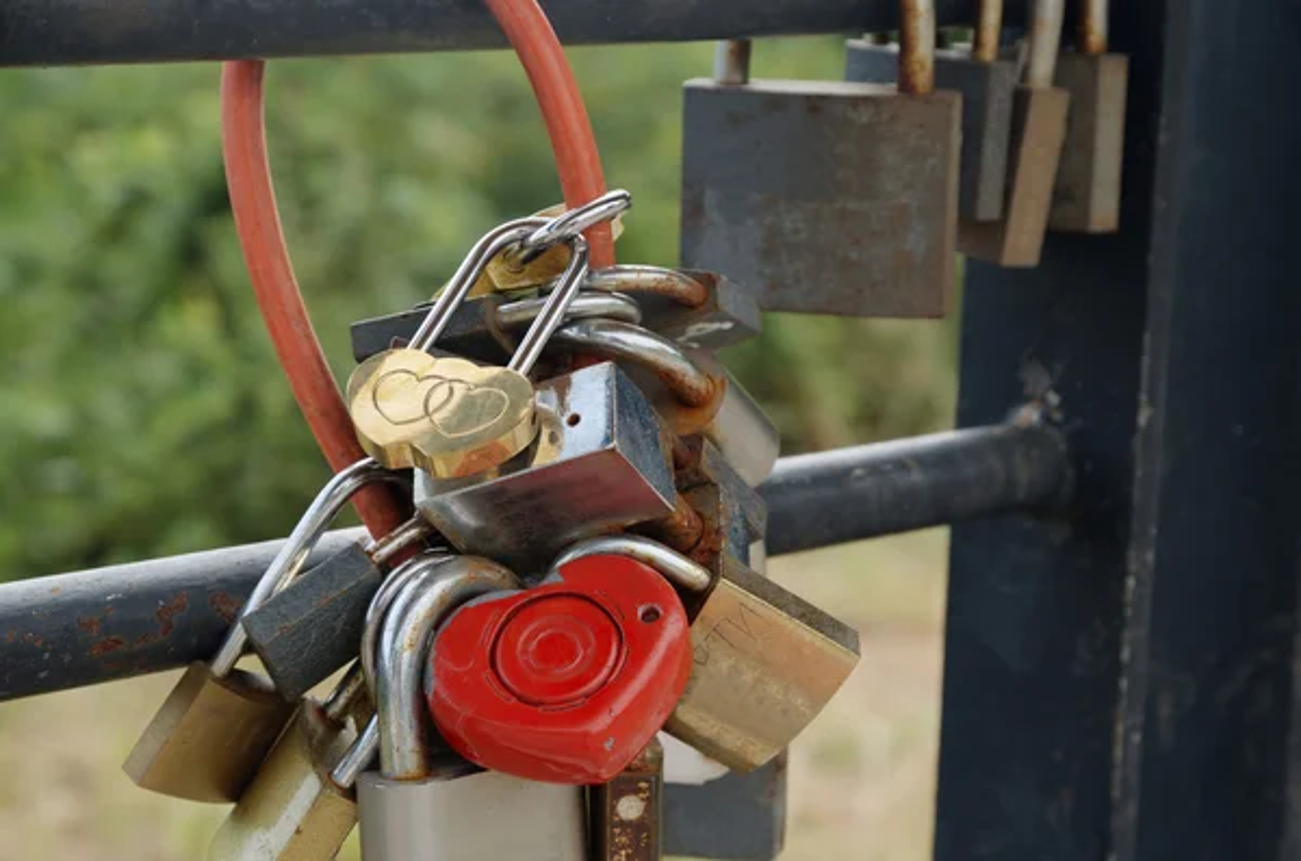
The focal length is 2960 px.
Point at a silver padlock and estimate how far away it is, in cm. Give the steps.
Pixel: (562, 476)
Endpoints: (449, 541), (658, 421)
Size in the image = sqrt((658 - 449)^2 + (541 - 421)^2) = 241 px
True size ≈ 4.6 cm
Distance from the camera = focal length * true size / size in the image = 2960 * 4.6 / 241 = 56.5 cm
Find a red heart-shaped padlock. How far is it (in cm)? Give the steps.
Pixel: (562, 673)
Endpoints: (436, 723), (686, 621)
Size in the image = sqrt((686 - 436)^2 + (723 - 621)^2) = 270 px
True size ≈ 5.1 cm
Distance from the camera = focal length * true size / size in the image = 2960 * 5.1 / 270 = 55.9 cm
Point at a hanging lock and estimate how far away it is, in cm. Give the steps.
Pixel: (228, 697)
Endpoints: (172, 792), (367, 458)
Size in the image = sqrt((367 - 172)^2 + (792 - 458)^2) = 387 px
True size ≈ 7.8 cm
Distance from the camera = focal length * true size / size in the image = 2960 * 7.8 / 387 = 59.7 cm
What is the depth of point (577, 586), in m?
0.567
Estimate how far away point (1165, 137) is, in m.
0.791
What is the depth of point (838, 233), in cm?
76.4
